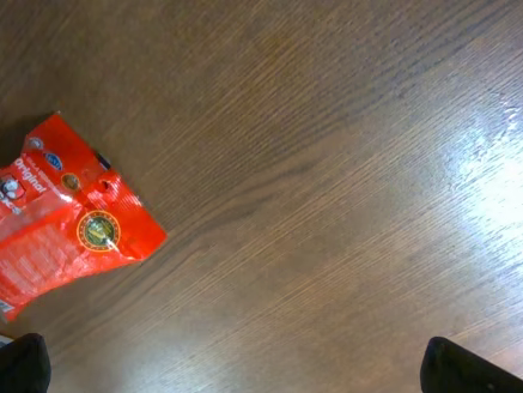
> Which side of the red pouch do I put my fingers on to slide it farther from the gripper, left or right, in the camera view?
Right
> With y measured upward from the image's bottom edge, is the y of the white barcode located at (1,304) less than the y of the red pouch?
Yes
> Pushing the white barcode from its right side in the image, would it travel toward the edge or the middle of the photo?
The edge
> If the robot must leave behind whichever item appears nearer the top of the photo, which of the red pouch or the white barcode does it take?
The white barcode
